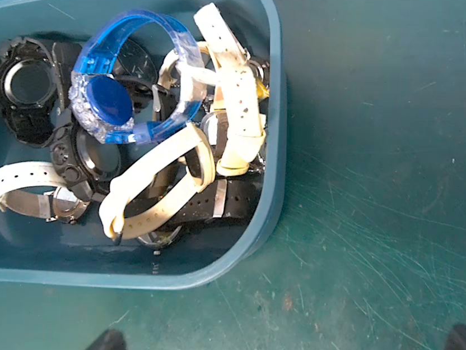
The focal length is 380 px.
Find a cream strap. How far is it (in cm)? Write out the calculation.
Location: (124, 226)
Opposite edges: (103, 229), (209, 145)
Span in the image = √((209 - 103)² + (229 - 145)²) = 135 px
Actual span ≈ 7.4 cm
Depth = focal length · actual span / span in the image = 380 · 7.4 / 135 = 20.8 cm
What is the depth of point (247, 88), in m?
0.194
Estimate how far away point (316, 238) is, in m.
0.227
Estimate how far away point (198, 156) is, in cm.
21.2
